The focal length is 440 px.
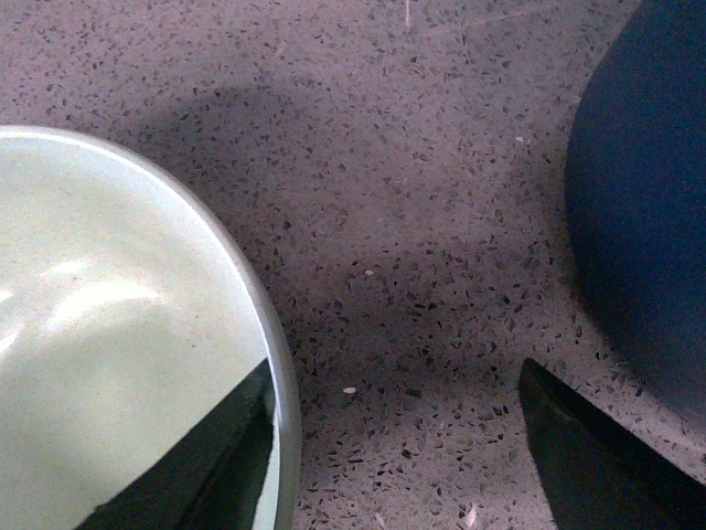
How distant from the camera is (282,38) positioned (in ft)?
0.465

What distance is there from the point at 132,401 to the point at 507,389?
10.7 cm

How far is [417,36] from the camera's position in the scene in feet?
0.447

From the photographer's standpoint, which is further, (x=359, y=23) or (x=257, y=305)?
(x=359, y=23)

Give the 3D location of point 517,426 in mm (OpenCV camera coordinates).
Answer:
(43, 41, 115)

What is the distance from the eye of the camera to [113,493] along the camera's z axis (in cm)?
12.4

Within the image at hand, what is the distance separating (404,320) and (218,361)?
0.054 m

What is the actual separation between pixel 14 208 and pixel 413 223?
0.343 ft

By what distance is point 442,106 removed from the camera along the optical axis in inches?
5.19

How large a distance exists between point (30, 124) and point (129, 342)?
8.5 cm

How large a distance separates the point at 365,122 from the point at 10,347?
0.419 feet

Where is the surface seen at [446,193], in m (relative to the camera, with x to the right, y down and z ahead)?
(0.027, -0.022, 0.127)

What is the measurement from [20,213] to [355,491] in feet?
0.375

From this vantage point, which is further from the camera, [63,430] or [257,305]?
[63,430]

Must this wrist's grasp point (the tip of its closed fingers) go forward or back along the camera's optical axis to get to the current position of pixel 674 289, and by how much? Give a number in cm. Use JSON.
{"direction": "back", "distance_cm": 2.1}

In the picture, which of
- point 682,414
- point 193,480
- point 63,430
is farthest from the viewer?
point 63,430

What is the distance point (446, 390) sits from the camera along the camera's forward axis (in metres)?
0.119

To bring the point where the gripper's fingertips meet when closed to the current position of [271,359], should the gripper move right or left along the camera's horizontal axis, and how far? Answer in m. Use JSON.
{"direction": "left", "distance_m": 0.023}

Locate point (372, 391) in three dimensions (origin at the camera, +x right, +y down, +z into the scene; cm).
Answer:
(0.5, 3.3, 12.1)

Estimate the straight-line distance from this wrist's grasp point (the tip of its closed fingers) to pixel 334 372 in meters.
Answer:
0.027

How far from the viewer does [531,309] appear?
0.120 m

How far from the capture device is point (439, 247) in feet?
0.410

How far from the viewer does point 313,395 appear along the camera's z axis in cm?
12.2

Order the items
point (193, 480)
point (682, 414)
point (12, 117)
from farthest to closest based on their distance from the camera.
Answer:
1. point (12, 117)
2. point (682, 414)
3. point (193, 480)

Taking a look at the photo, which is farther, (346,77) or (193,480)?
(346,77)

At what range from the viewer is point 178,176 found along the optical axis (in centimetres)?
13.9

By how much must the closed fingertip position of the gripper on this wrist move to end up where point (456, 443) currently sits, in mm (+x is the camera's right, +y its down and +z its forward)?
(19, 23, 16)
